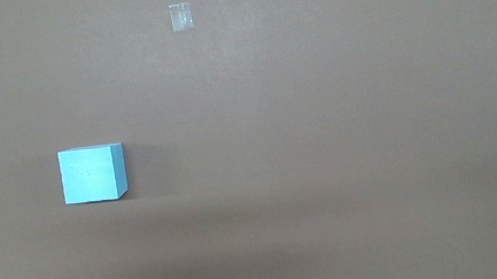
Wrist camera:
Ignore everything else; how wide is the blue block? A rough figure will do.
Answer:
around 3 inches
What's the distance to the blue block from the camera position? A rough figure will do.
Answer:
around 20 inches
